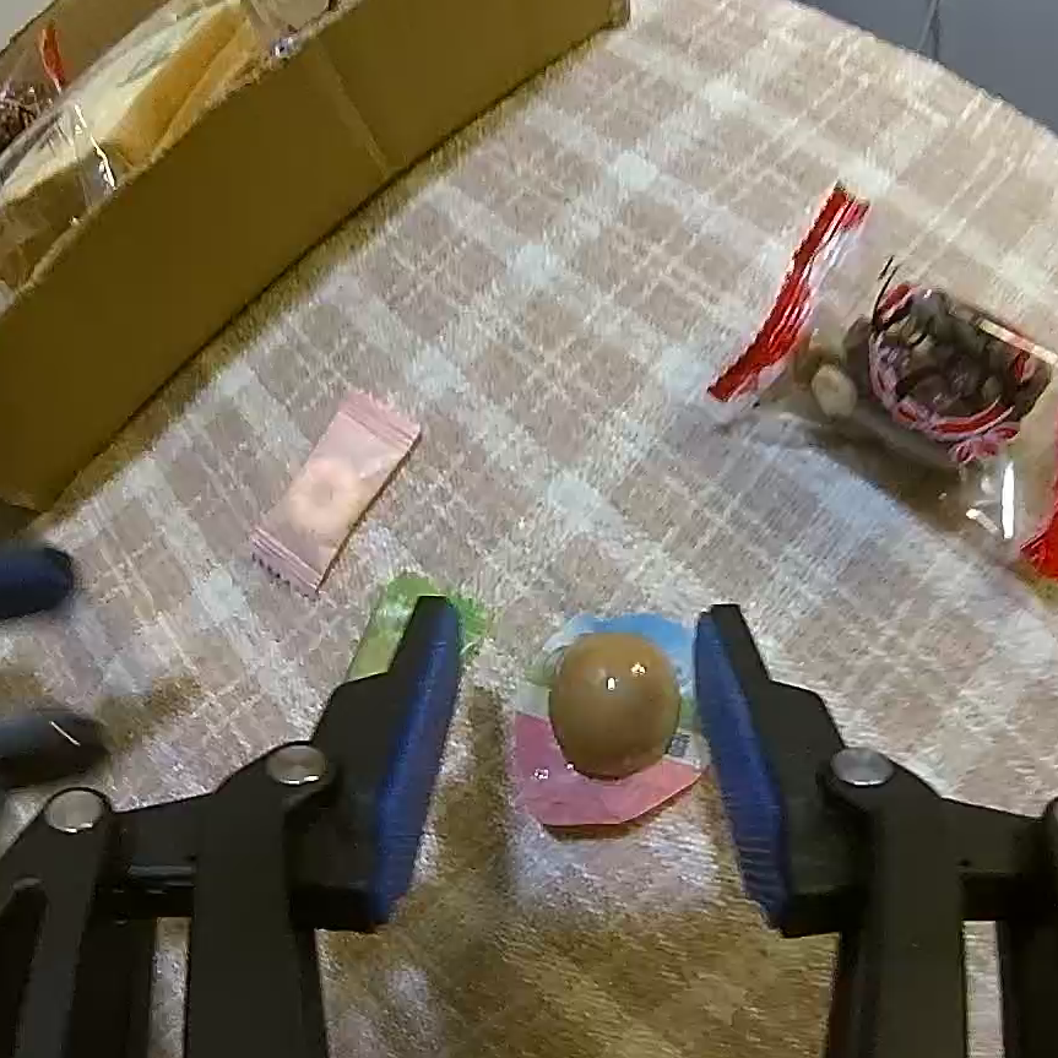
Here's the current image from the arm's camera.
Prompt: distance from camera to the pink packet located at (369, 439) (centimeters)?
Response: Approximately 18 centimetres.

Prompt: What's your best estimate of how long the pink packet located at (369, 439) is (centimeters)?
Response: Approximately 5 centimetres.

